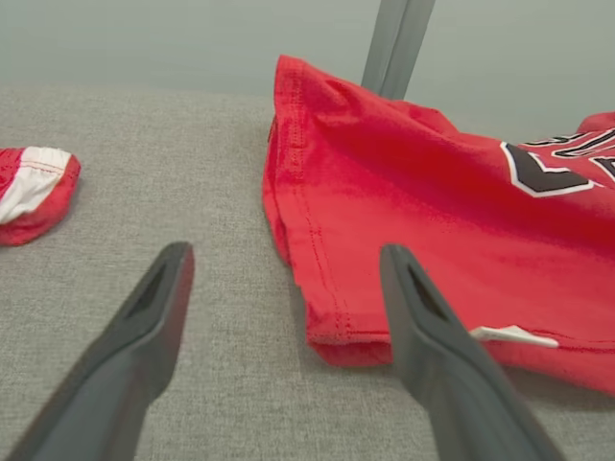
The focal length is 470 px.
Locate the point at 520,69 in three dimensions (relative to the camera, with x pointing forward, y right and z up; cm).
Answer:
(73.8, 32.4, 24.7)

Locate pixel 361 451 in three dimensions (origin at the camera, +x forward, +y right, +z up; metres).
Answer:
(0.180, 0.021, -0.085)

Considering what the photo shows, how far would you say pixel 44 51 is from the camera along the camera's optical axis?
2.084 ft

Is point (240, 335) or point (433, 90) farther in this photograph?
point (433, 90)

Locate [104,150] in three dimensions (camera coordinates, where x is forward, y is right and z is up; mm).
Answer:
(296, -132, 52)

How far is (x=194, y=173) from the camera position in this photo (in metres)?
0.291

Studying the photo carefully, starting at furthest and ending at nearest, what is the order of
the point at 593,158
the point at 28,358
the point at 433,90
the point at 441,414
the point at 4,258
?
1. the point at 433,90
2. the point at 593,158
3. the point at 4,258
4. the point at 28,358
5. the point at 441,414

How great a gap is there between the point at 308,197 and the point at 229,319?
93 mm

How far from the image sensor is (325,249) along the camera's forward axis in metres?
0.229

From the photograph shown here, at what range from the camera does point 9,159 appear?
0.237m

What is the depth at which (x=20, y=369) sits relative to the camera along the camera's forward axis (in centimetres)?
17.9

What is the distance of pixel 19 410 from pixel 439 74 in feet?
2.333

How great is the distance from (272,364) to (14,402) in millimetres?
102

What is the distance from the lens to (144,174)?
0.926ft

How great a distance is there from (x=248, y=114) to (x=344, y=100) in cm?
11.2

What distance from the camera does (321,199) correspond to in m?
0.273

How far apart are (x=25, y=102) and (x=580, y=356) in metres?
0.386

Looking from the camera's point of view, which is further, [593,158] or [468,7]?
[468,7]

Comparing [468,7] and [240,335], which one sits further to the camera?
[468,7]

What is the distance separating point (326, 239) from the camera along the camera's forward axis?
0.237 metres

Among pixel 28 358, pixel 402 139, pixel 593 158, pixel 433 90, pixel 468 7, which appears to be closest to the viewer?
pixel 28 358

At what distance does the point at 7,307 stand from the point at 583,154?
1.159ft

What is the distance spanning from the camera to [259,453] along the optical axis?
173mm
